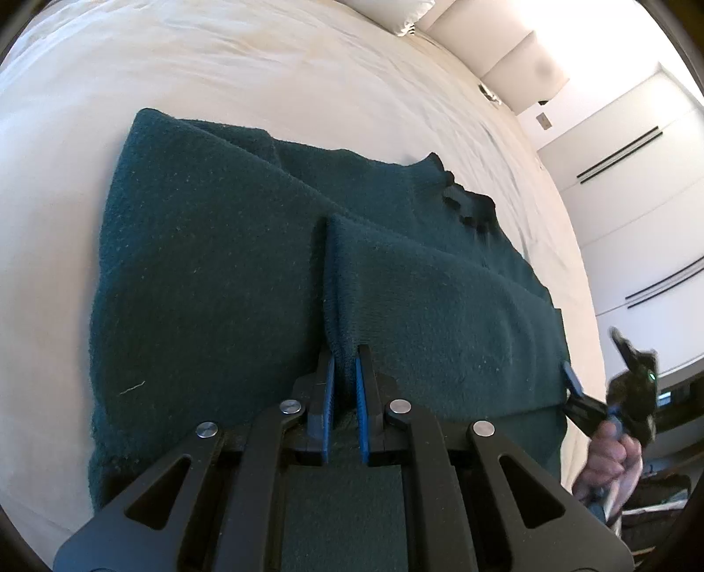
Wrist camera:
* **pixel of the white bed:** (220, 66)
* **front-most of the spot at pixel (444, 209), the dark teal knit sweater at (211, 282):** The dark teal knit sweater at (211, 282).
